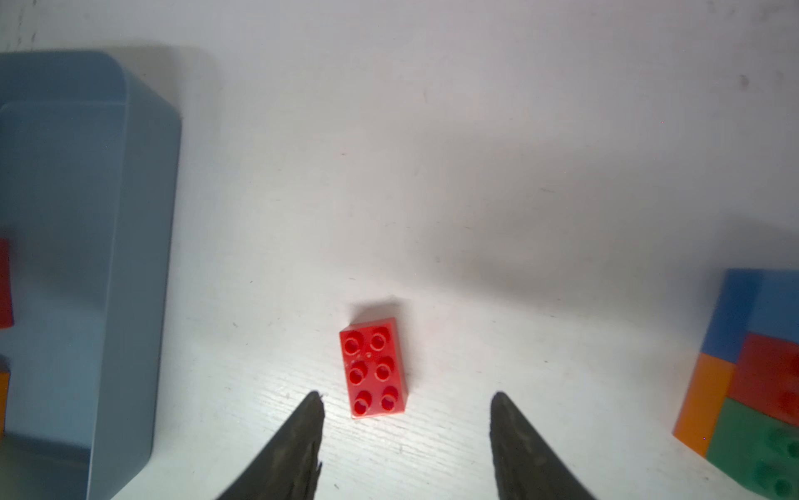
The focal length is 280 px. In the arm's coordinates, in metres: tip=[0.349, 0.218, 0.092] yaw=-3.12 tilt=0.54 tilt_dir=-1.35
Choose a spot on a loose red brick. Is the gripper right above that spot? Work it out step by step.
Loose red brick: pixel (374, 367)
Going straight down, the gripper lands at: (418, 343)
Error right in the picture ≈ -0.024 m
Error up in the picture ≈ -0.009 m
Picture right, in the arm's axes = (cos(yaw), sin(yaw)) = (cos(-3.12), sin(-3.12)) = (-1.000, -0.022)
Picture up, in the arm's axes = (-sin(yaw), cos(yaw)) = (0.022, -1.000)
Move = error right × picture right + error up × picture up = -0.024 × (-1.000, -0.022) + (-0.009) × (0.022, -1.000) = (0.024, 0.010) m
Goal = tip + move = (0.349, 0.218) + (0.024, 0.010) = (0.373, 0.228) m
Distance to move = √(0.024² + 0.010²) = 0.026 m
Lined up (within 0.02 m)? 0.026 ≥ 0.02, so no
